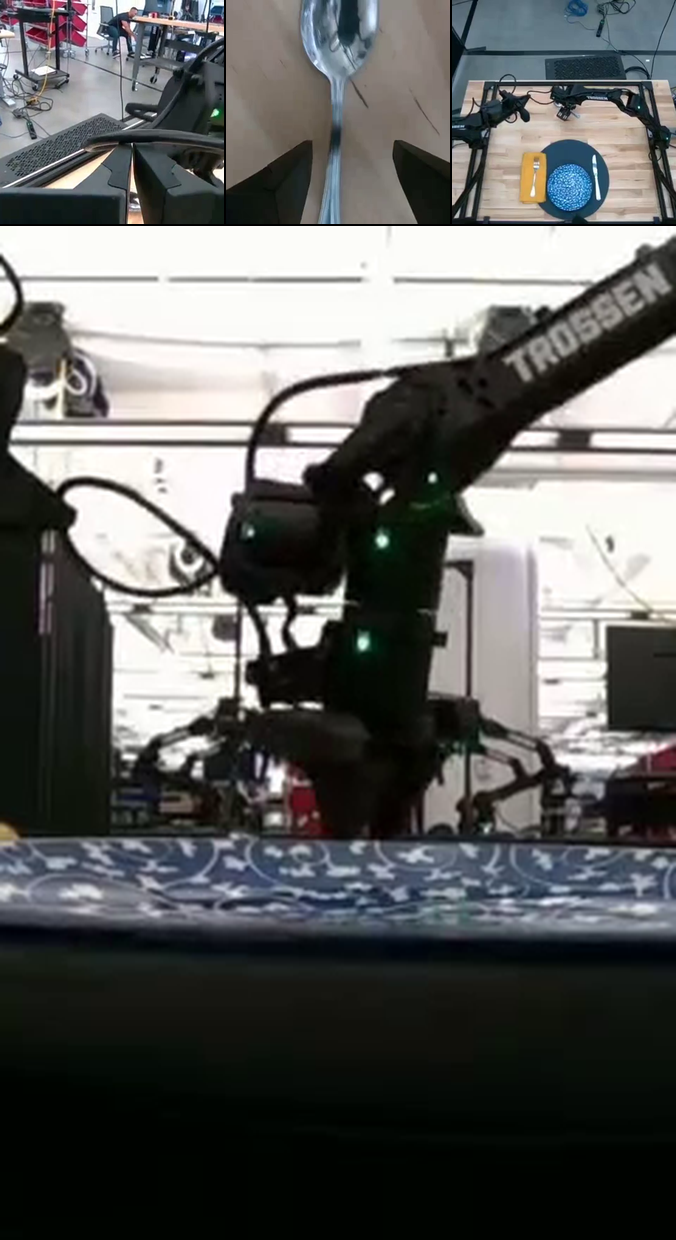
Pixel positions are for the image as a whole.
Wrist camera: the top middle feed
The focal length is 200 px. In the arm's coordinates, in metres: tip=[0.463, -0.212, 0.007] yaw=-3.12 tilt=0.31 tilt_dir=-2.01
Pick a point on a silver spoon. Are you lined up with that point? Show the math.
Silver spoon: pixel (337, 56)
Spot straight below the gripper: (352, 145)
Gap right in the picture ≈ -0.009 m
Gap up in the picture ≈ 0.047 m
Picture right, in the arm's axes = (cos(yaw), sin(yaw)) = (cos(-3.12), sin(-3.12)) = (-1.000, -0.022)
Picture up, in the arm's axes = (-sin(yaw), cos(yaw)) = (0.022, -1.000)
Move = gap right × picture right + gap up × picture up = -0.009 × (-1.000, -0.022) + 0.047 × (0.022, -1.000) = (0.010, -0.047) m
New position = tip + move = (0.463, -0.212) + (0.010, -0.047) = (0.473, -0.259) m
Distance to move = √(0.010² + (-0.047)²) = 0.048 m
Lined up (within 0.02 m)? 0.048 ≥ 0.02, so no
